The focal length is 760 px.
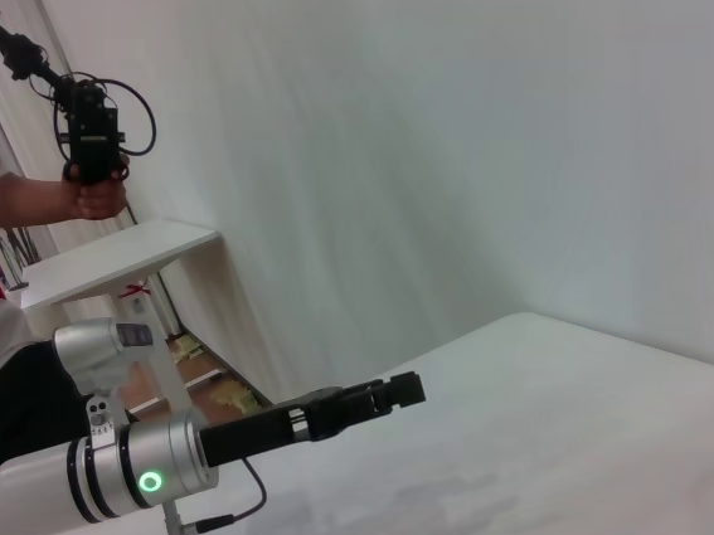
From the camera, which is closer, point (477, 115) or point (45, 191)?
point (477, 115)

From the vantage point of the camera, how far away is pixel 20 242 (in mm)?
3484

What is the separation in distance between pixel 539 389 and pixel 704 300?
0.17 meters

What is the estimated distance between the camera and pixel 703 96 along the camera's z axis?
0.60m

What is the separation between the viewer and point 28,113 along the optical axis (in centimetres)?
326.4

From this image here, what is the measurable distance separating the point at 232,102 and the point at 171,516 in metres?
1.23

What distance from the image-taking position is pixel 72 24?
9.556 feet

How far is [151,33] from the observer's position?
1.97m

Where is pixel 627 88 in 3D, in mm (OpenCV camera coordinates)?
(232, -153, 658)

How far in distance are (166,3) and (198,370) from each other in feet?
6.22

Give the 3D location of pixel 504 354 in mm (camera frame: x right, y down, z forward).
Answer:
(160, 95, 826)

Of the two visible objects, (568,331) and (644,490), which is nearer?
(644,490)

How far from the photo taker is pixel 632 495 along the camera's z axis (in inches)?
21.38

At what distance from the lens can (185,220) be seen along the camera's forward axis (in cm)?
253.8

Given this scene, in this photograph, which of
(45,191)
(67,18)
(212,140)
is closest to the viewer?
(45,191)

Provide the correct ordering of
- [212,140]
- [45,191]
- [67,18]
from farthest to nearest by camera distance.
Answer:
[67,18], [212,140], [45,191]

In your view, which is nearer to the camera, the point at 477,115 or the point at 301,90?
the point at 477,115

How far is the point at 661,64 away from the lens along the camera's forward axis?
2.030 ft

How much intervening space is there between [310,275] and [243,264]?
0.52 metres

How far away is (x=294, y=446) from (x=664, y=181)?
42.7cm

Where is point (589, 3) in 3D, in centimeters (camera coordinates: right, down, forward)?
(20.0, -22.7, 66.0)

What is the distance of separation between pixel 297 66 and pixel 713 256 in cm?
79.2

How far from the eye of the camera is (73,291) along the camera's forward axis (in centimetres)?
209.3
